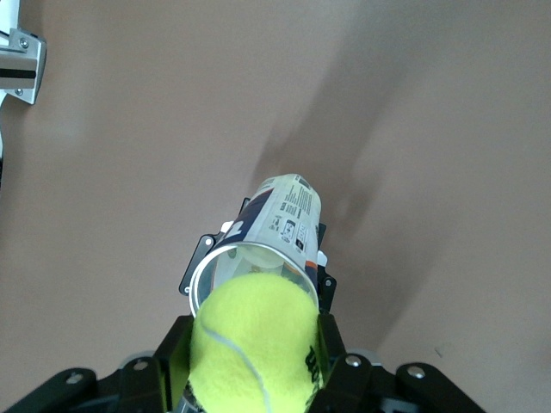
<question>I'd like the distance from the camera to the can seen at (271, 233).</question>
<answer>193 mm</answer>
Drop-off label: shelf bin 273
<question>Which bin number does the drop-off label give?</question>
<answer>Bin 273</answer>
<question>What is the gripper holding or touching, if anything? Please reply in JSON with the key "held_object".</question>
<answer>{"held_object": "tennis ball"}</answer>
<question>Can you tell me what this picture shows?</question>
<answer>A close-up view from a gripper shows a yellow-green tennis ball in front of the open end of a clear container with a printed label, above a plain brownish-grey surface.</answer>
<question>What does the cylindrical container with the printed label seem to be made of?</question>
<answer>Clear plastic</answer>
